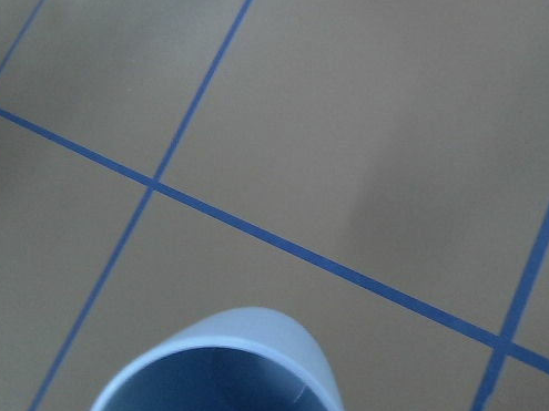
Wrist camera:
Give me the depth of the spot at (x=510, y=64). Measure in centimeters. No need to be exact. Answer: Its depth is about 45 centimeters.
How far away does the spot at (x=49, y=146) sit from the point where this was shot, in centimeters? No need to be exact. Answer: Roughly 69 centimeters from the viewpoint.
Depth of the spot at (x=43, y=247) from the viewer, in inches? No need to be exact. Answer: That's 25 inches.
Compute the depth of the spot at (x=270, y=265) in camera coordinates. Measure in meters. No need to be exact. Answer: Depth: 0.49 meters.
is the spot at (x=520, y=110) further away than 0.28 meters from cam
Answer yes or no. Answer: yes
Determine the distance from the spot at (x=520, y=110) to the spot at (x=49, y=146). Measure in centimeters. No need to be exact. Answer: About 58 centimeters apart.
